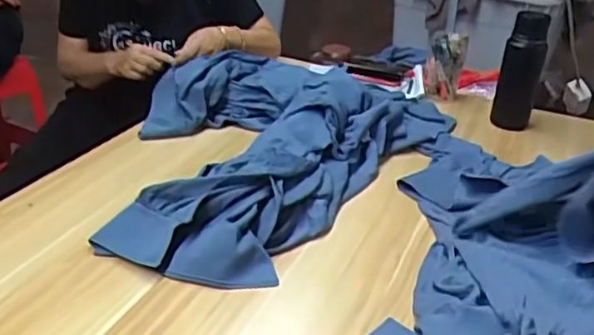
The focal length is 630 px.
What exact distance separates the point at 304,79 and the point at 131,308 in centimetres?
61.1

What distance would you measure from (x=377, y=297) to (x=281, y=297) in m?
0.12

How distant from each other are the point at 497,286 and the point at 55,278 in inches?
21.37

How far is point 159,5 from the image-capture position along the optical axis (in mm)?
1304

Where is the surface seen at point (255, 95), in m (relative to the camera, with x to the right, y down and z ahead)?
(-0.080, -0.139, 1.212)

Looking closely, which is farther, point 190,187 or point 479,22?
point 479,22

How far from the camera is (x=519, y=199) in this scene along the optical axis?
82.8 centimetres

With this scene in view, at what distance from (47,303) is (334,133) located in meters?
0.54

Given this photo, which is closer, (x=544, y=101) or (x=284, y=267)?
(x=284, y=267)

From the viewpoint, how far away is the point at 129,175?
41.70 inches

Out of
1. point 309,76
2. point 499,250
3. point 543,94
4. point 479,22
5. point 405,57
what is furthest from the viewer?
point 479,22

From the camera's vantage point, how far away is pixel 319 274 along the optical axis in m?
0.84

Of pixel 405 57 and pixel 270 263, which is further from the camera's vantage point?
pixel 405 57

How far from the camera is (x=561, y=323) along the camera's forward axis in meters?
0.70

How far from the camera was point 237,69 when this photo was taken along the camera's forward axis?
47.55 inches

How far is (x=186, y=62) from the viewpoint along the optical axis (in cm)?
118.8

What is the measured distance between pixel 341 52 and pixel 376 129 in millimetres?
602

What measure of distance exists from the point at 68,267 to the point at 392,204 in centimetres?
49.9

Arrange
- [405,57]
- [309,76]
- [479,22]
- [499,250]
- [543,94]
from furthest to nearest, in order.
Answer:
[479,22] → [405,57] → [543,94] → [309,76] → [499,250]

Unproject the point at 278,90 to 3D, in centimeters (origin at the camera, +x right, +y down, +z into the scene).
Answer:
(-3.6, -14.9, 121.3)

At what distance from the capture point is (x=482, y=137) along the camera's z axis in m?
1.33

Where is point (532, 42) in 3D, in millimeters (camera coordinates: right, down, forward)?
(471, -249, 1259)

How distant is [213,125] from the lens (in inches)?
47.05
